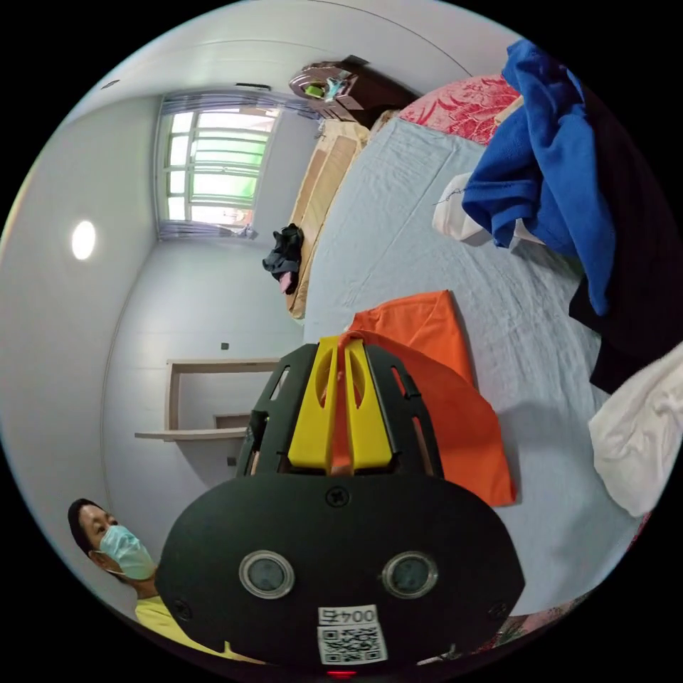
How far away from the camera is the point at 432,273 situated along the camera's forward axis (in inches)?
14.10

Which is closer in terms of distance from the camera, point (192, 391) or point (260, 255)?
point (192, 391)

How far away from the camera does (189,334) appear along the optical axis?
8.998 ft

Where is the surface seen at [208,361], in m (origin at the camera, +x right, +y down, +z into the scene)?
(-2.097, 0.202, 2.672)

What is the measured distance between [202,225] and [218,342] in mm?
3048

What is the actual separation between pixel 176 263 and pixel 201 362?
249.9cm

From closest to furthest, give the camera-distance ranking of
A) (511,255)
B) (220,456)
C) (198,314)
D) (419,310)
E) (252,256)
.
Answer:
(511,255) → (419,310) → (220,456) → (198,314) → (252,256)

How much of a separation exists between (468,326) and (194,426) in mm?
3559

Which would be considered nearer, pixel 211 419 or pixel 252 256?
pixel 211 419

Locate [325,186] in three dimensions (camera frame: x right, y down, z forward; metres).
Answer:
(-0.199, -1.761, 1.746)

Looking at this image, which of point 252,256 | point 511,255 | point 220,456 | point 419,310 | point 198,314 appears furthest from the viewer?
point 252,256

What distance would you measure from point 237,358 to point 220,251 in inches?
106.72

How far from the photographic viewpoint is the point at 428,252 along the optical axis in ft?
1.19

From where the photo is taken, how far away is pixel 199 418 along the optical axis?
100.03 inches

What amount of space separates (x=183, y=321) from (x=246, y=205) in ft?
9.27

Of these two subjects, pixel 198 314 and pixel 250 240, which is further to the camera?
pixel 250 240

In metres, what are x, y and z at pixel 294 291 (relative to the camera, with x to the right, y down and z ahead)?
(-0.683, -0.779, 2.622)

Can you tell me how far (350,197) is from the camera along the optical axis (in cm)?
63.5

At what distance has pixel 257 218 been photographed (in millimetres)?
3600

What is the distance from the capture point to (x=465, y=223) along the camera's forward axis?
0.826 ft

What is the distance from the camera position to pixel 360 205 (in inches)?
22.87

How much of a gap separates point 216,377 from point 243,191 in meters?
3.81

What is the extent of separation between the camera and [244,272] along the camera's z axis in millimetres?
3698
